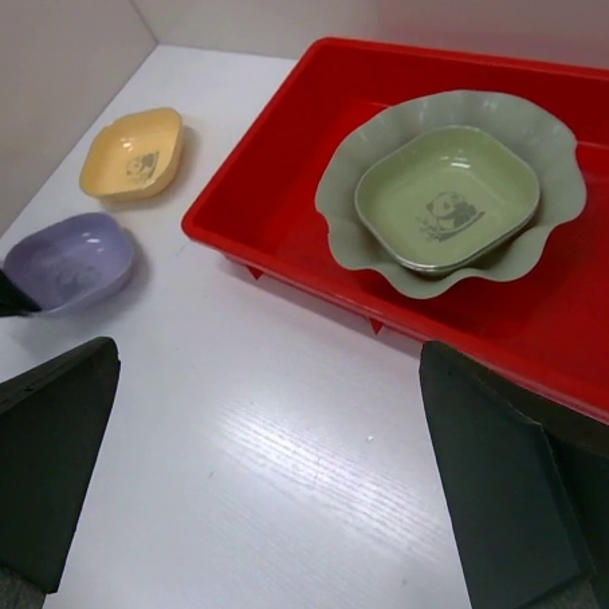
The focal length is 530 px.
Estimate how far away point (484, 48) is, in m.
0.556
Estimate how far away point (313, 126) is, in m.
0.614
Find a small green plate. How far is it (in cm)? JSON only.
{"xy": [447, 200], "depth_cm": 51.2}
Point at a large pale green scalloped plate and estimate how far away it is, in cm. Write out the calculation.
Pixel: (557, 167)
Edges: (327, 219), (577, 164)
Apparent span = √((577 − 327)² + (219 − 164)²) = 256 px
Physical span ≈ 21.1 cm
Distance = focal length × physical span ÷ apparent span = 530 × 21.1 ÷ 256 = 43.7 cm
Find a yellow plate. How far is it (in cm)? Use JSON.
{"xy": [134, 153], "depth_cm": 72.5}
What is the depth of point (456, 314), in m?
0.466
